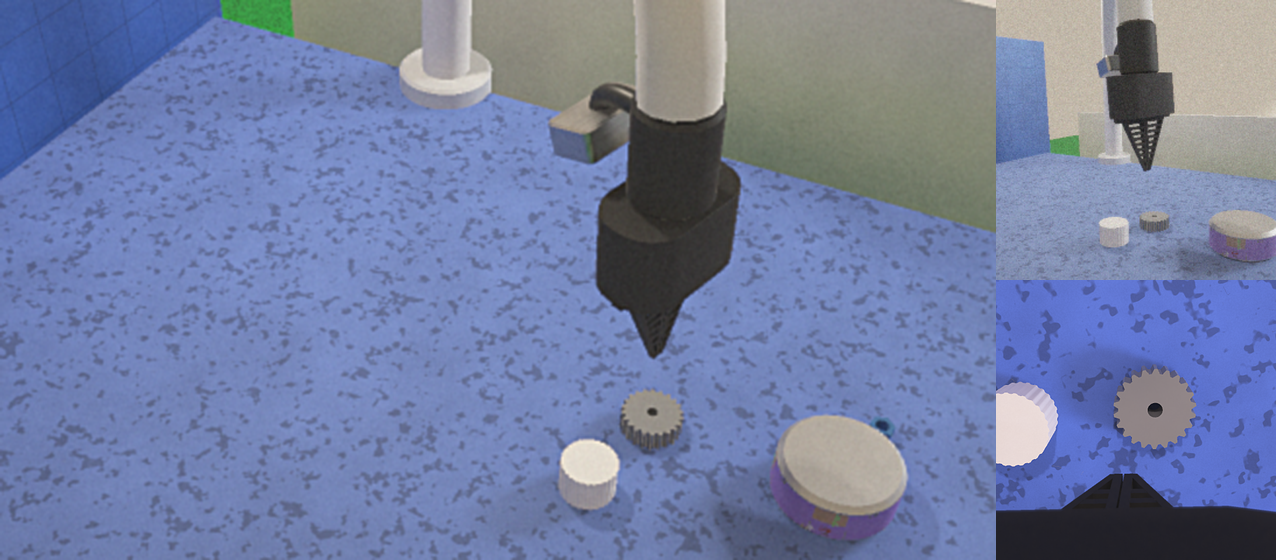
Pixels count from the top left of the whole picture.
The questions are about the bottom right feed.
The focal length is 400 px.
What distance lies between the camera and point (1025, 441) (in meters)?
0.205

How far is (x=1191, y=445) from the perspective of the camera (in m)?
0.235

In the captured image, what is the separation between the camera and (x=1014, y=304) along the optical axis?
0.694 feet

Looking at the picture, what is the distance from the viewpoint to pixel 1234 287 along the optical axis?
21.0 centimetres

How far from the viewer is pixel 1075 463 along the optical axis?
23.7 centimetres

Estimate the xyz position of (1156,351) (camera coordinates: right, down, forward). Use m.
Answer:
(0.011, -0.038, 0.219)

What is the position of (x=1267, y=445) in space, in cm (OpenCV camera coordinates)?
(7.8, 1.5, 23.6)

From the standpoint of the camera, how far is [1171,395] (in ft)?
0.691

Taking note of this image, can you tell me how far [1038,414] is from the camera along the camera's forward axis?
0.661ft

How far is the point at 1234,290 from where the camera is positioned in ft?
0.691

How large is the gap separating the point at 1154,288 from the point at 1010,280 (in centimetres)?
7.4
